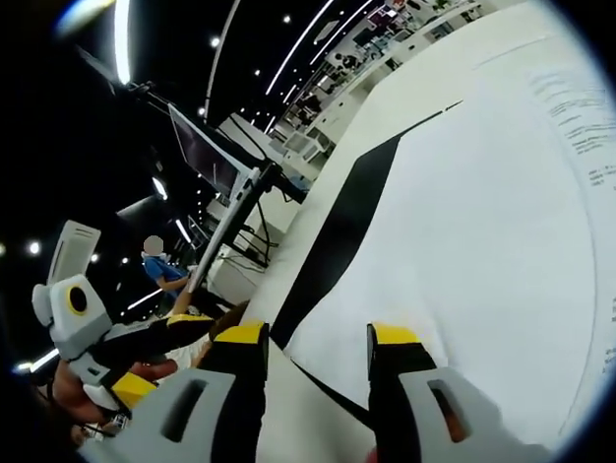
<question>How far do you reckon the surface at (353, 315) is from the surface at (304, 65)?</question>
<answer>6.128 meters</answer>
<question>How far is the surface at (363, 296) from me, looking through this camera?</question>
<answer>0.149 meters</answer>
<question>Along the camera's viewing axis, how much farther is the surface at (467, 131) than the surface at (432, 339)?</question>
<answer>0.052 meters</answer>
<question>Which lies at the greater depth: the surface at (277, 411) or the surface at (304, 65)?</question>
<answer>the surface at (304, 65)</answer>
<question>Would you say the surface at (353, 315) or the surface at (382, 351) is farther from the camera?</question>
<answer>the surface at (353, 315)</answer>
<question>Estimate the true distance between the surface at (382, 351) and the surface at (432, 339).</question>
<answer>0.031 meters</answer>
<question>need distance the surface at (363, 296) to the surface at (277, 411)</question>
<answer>0.136 meters</answer>
